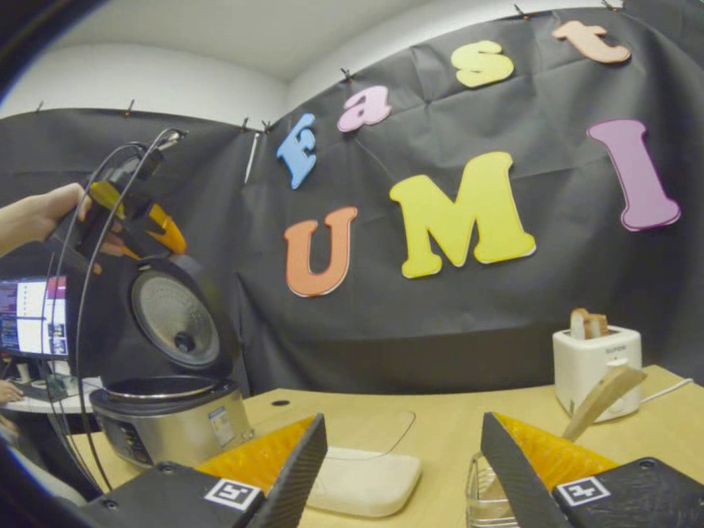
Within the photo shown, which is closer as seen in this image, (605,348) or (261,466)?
(261,466)

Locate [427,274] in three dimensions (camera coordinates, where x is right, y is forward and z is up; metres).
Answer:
(0.189, 0.777, -0.027)

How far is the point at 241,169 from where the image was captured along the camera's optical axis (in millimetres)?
1444

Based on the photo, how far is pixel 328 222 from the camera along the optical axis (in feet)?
3.402

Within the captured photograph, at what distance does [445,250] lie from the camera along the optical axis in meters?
0.750

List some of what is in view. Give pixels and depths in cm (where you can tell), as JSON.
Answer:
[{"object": "wooden spoon", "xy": [601, 395]}, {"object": "silver rice cooker", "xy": [170, 419], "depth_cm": 32.7}, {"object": "clear ribbed chopstick holder", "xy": [488, 515]}, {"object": "monitor", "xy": [29, 316]}, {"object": "pale wooden bench", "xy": [651, 429], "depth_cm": 23.3}, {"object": "white toaster", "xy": [595, 357], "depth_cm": 35.2}]

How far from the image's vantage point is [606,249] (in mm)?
504

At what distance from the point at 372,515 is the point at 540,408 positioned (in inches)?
16.18

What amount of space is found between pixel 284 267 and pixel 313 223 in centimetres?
22.3

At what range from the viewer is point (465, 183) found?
73.4 cm

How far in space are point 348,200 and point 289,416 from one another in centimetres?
73.6

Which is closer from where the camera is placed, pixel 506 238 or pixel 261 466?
pixel 261 466

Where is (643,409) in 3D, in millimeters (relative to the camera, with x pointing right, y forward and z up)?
(477, 297, -257)

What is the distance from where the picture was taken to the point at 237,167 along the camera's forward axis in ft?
4.683

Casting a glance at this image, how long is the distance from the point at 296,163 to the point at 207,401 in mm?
1095

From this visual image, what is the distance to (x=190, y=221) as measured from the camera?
1200mm

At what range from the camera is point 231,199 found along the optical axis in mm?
1371

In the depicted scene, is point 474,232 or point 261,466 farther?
point 474,232
